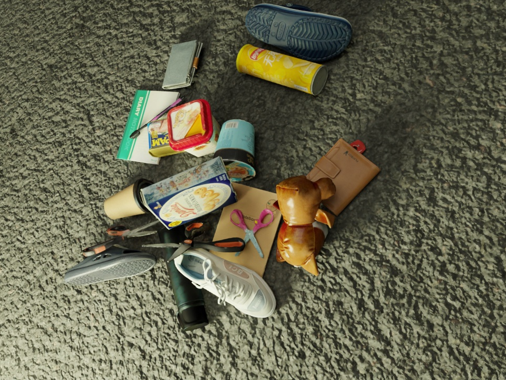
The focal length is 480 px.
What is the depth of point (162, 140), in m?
1.230
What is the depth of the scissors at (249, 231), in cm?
108.9
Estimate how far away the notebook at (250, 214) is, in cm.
110.6
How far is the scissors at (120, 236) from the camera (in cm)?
121.0
